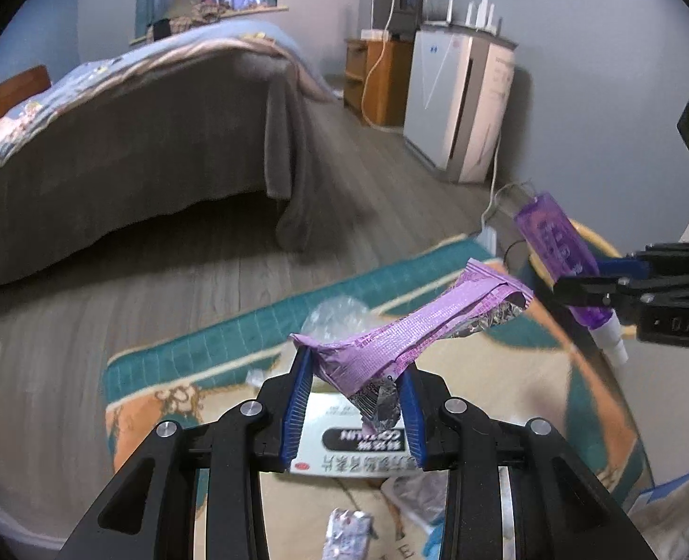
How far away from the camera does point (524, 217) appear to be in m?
0.147

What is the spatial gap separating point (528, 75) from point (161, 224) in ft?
4.422

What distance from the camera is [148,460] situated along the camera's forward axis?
4.8 cm

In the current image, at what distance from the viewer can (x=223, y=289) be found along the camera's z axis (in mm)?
616

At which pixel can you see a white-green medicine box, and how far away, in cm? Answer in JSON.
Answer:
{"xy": [350, 460], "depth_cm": 18.6}

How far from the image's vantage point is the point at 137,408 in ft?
0.680

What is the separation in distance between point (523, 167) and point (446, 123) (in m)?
0.336

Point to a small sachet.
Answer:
(345,539)

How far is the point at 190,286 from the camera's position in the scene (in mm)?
619

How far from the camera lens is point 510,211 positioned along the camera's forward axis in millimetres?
898

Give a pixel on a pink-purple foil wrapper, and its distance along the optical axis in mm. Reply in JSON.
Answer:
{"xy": [416, 328], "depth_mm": 111}

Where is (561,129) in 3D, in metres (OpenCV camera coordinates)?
(0.688, -0.488, 0.638)

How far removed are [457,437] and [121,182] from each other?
0.763 m

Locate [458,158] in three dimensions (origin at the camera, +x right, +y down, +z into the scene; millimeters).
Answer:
(413, -443, 931)

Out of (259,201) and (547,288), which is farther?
(259,201)

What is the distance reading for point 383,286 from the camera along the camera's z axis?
0.317 m

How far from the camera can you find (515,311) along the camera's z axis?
0.118 metres

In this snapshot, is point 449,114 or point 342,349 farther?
point 449,114

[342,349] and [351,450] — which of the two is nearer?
[342,349]

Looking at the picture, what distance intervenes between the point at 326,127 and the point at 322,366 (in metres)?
1.497
